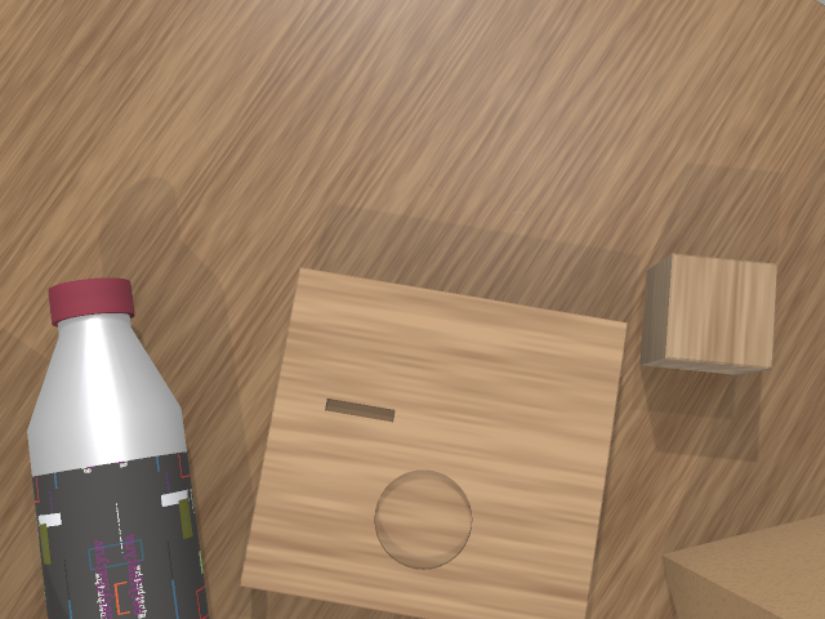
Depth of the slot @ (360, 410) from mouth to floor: 0.6 centimeters
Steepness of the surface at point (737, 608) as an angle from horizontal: 90°
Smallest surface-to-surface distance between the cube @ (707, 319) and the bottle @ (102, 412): 18.0 centimeters
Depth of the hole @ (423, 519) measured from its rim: 0.4 centimeters
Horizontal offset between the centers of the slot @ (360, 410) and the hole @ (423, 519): 4.7 centimeters
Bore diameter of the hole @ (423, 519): 3.6 centimeters
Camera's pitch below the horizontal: 83°
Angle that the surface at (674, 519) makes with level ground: 0°
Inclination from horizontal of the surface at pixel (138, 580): 26°
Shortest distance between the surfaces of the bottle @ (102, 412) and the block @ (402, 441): 1.3 centimeters
